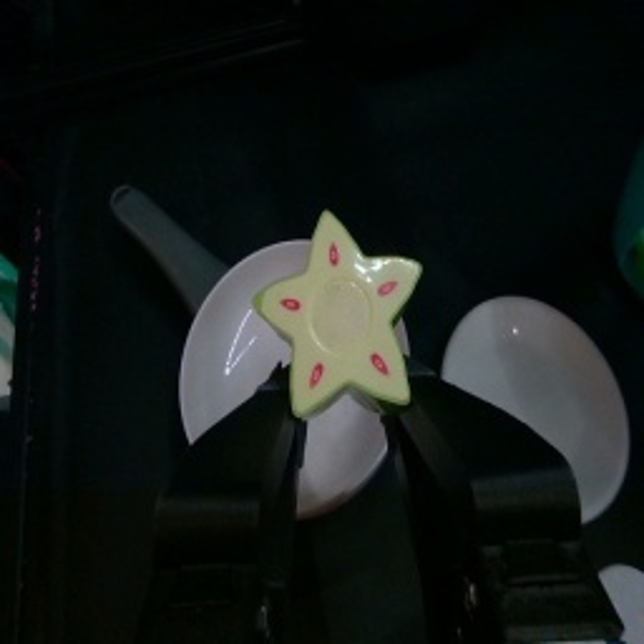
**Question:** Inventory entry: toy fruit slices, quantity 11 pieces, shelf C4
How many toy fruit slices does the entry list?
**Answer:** 11 pieces

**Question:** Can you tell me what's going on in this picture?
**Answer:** A black gripper holds a pale green star-shaped slice with pink seed marks over a white dish, with another white dish to the right on a dark surface.

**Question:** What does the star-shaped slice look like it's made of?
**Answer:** It seems to be made of shiny, smooth plastic.

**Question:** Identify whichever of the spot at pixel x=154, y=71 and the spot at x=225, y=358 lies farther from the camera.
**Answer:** the spot at pixel x=154, y=71

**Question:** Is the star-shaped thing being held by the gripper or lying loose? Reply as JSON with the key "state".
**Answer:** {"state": "held"}

